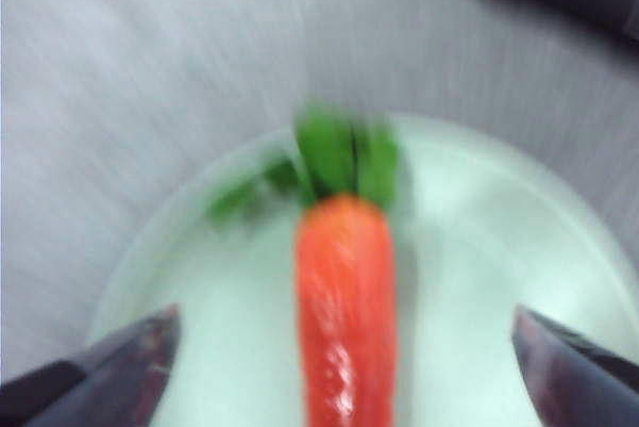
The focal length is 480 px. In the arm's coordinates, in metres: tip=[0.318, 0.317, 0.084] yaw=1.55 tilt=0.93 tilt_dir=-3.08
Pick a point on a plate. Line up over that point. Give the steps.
Plate: at (492, 235)
Going straight down, the gripper lands at: (357, 352)
Offset right in the picture ≈ 0.056 m
Offset up in the picture ≈ 0.057 m
Picture right, in the arm's axes = (cos(yaw), sin(yaw)) = (cos(1.55), sin(1.55)) = (0.021, 1.000)
Picture up, in the arm's axes = (-sin(yaw), cos(yaw)) = (-1.000, 0.021)
Move = offset right × picture right + offset up × picture up = 0.056 × (0.021, 1.000) + 0.057 × (-1.000, 0.021) = (-0.056, 0.057) m
New position = tip + move = (0.318, 0.317) + (-0.056, 0.057) = (0.262, 0.374) m
Distance to move = √((-0.056)² + 0.057²) = 0.080 m
Lined up already (within 0.02 m)? 0.080 ≥ 0.02, so no
